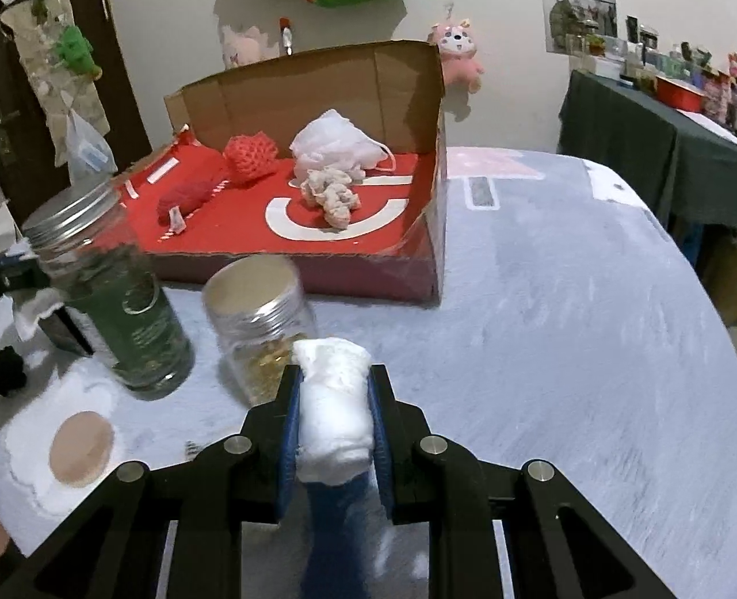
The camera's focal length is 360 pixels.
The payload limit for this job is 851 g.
Q: Tell me the distance from the viewpoint to the box seen at [335, 281].
A: ~21.8cm
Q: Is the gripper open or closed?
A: Closed around an object
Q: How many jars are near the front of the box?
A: There are two jars.
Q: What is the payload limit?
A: The payload limit is 851 g.
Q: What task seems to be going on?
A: A soft white item is being picked up or moved, perhaps to sort it with the things in the box.
